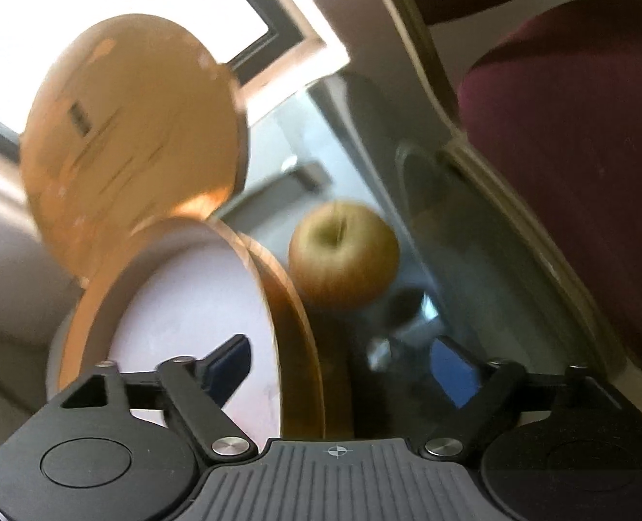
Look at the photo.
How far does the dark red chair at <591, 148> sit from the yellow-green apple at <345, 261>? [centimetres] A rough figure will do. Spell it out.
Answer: twenty centimetres
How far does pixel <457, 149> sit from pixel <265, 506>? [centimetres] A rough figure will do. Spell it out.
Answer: thirty-three centimetres
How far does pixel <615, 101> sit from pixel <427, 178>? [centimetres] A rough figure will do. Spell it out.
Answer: eighteen centimetres
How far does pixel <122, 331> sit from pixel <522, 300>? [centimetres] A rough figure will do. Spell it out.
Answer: forty-three centimetres
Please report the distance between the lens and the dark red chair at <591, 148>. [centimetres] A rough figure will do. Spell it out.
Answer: twenty centimetres
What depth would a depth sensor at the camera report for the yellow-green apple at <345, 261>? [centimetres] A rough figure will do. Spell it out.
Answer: twenty-two centimetres
